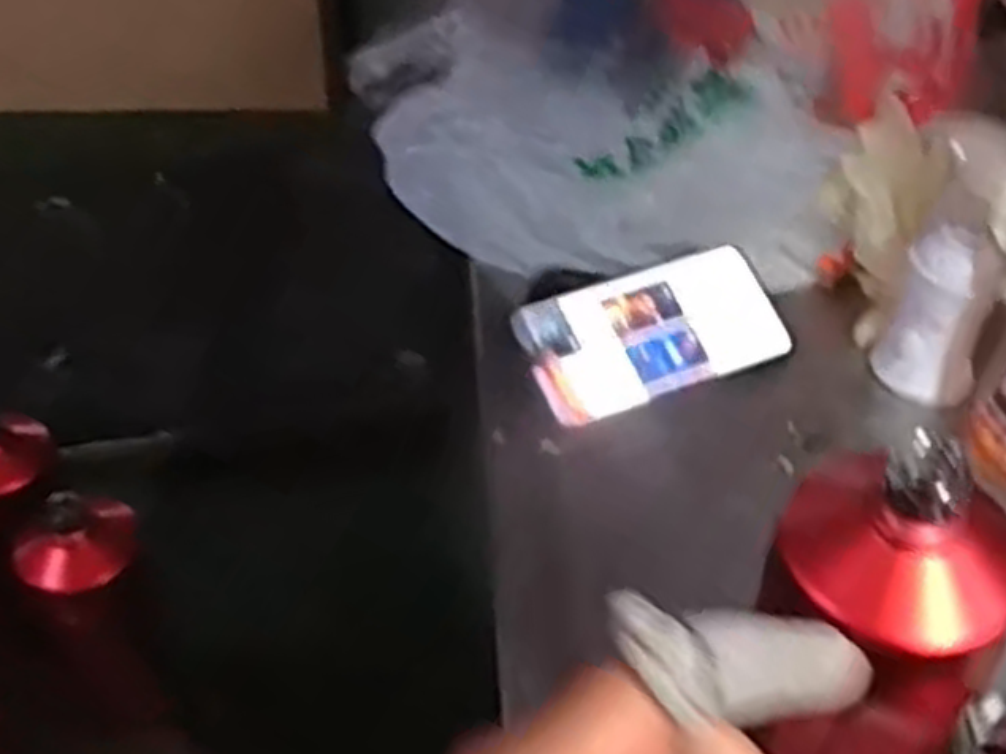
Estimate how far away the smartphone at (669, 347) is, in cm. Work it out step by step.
Edge pixels: (532, 376), (768, 296)
Real span across the line of sight ~ 14.4 cm
Span in the image = sqrt((768 - 532)**2 + (376 - 296)**2) = 249 px
Focal length ~ 1190 px
Distance from the camera = focal length * real span / span in the image = 1190 * 14.4 / 249 = 68.8 cm
